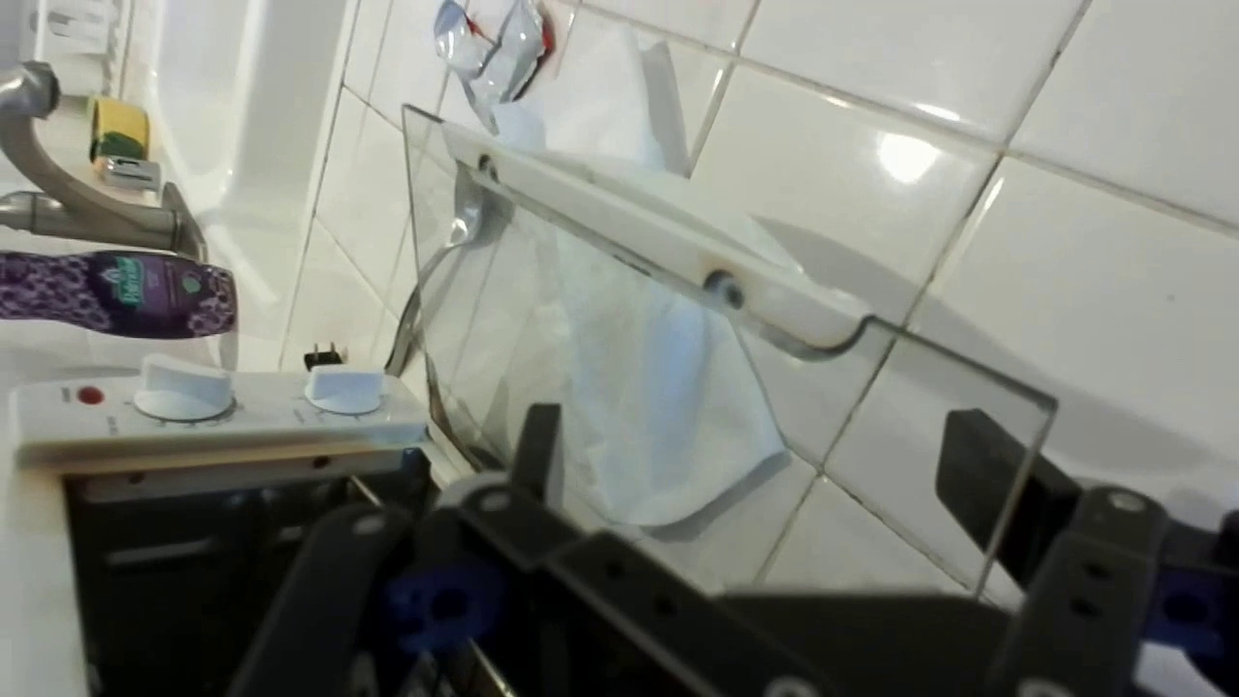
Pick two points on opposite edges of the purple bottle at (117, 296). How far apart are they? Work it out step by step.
True size ≈ 8.7 cm
Opposite edges: (115, 335), (120, 251)
Size in the image = sqrt((120 - 115)^2 + (335 - 251)^2) = 84 px
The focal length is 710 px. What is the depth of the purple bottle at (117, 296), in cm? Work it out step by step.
Distance = focal length * true size / size in the image = 710 * 8.7 / 84 = 73.5 cm
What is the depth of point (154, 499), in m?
0.289
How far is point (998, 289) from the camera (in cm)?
20.5
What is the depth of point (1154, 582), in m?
0.090
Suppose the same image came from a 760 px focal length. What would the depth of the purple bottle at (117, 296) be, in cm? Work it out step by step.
Distance = focal length * true size / size in the image = 760 * 8.7 / 84 = 78.7 cm
